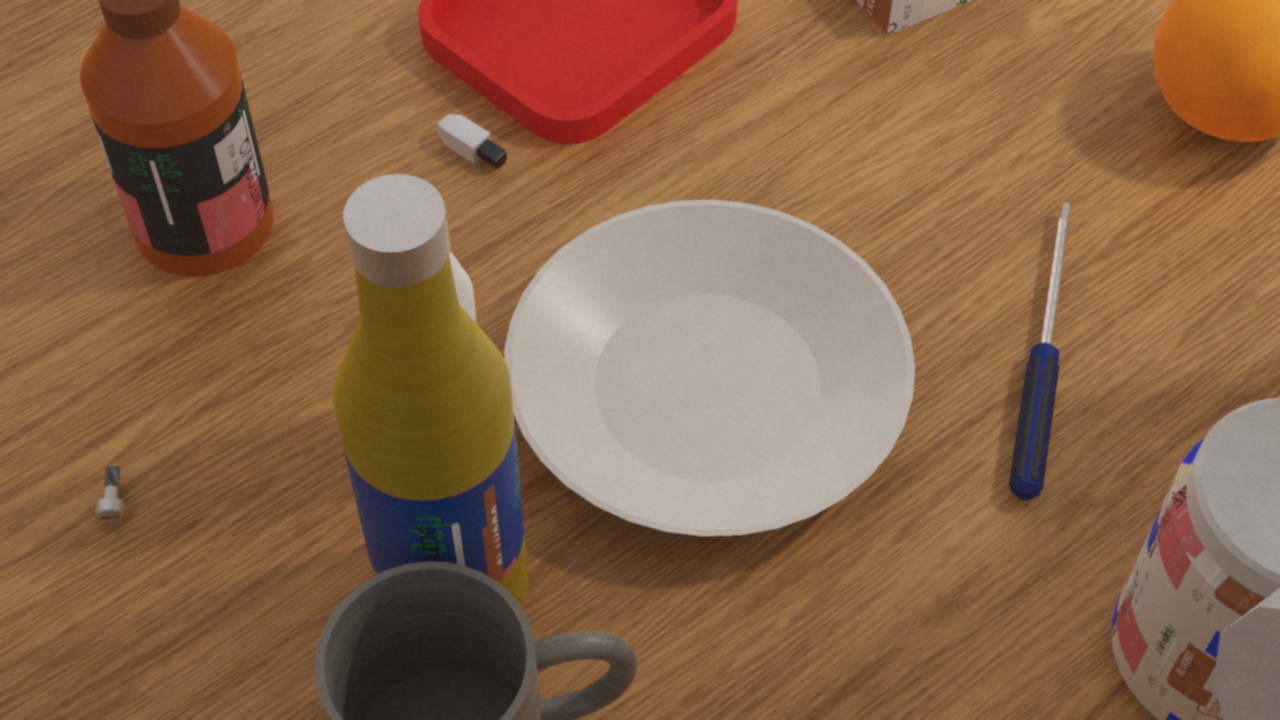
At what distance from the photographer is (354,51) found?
908mm

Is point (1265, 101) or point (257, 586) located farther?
point (1265, 101)

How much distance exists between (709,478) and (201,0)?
1.228 ft

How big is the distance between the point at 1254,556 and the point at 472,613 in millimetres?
271

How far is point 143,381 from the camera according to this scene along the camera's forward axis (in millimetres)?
795

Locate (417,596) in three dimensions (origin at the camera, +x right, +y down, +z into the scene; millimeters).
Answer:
(-80, 85, 665)

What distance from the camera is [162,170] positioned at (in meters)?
0.77

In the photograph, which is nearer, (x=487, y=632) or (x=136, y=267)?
(x=487, y=632)

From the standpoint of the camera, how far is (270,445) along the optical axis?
2.550ft

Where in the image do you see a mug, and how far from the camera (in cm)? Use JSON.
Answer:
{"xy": [452, 653], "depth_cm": 70.3}

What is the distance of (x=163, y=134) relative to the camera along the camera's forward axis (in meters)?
0.75

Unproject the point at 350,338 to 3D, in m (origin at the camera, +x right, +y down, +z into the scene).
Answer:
(-0.126, -0.009, 0.809)

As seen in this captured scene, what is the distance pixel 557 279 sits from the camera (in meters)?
0.80

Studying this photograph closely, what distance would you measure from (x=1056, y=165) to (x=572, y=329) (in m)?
0.25

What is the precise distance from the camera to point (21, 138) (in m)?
0.87

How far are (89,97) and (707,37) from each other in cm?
29.9

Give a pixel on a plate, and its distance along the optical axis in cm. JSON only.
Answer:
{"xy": [709, 367], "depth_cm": 79.7}

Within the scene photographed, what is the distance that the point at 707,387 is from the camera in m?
0.79
